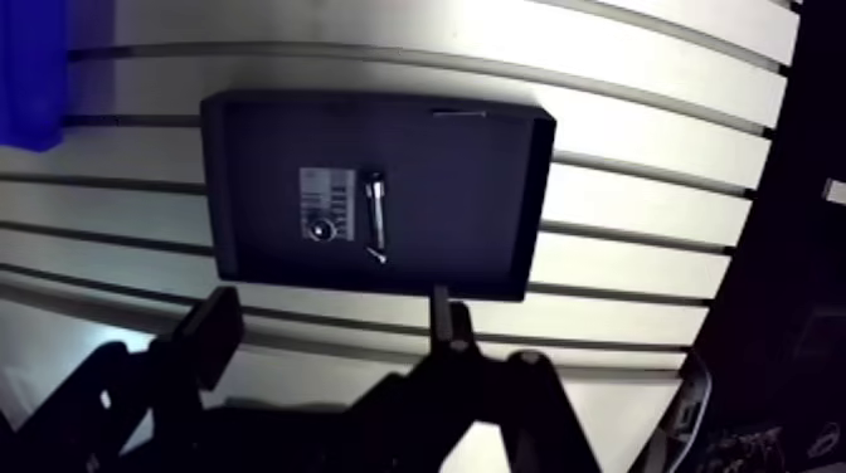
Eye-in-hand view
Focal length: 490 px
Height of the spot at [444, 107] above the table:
2 cm.
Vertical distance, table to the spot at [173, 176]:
0 cm.
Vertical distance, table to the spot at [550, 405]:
22 cm.
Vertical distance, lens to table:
29 cm.
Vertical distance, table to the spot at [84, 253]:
0 cm.
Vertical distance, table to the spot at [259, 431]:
23 cm.
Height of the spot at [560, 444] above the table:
23 cm.
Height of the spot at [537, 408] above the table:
22 cm.
